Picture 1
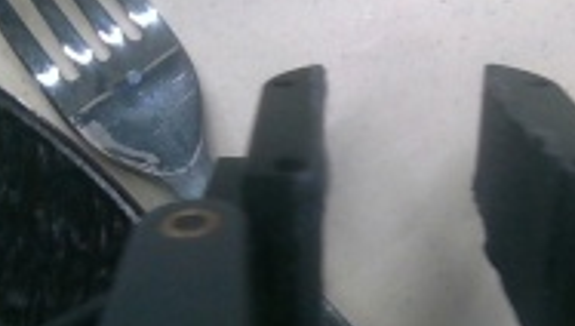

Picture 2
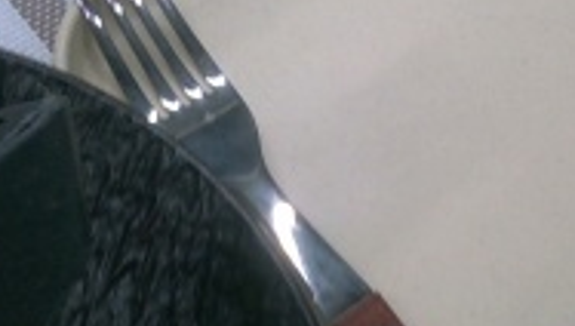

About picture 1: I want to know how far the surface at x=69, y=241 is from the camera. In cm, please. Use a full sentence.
Seen from the camera, the surface at x=69, y=241 lies at a depth of 10.2 centimetres.
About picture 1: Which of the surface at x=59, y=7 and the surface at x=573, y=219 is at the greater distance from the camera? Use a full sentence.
Of the surface at x=59, y=7 and the surface at x=573, y=219, the one sitting further away is the surface at x=59, y=7.
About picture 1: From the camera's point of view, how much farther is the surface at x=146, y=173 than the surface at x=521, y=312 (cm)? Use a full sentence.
Measured from the camera, the surface at x=146, y=173 sits behind the surface at x=521, y=312 by 3.7 centimetres.
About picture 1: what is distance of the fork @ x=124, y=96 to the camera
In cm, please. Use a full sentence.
Looking through the camera, the fork @ x=124, y=96 is about 12.3 centimetres away.
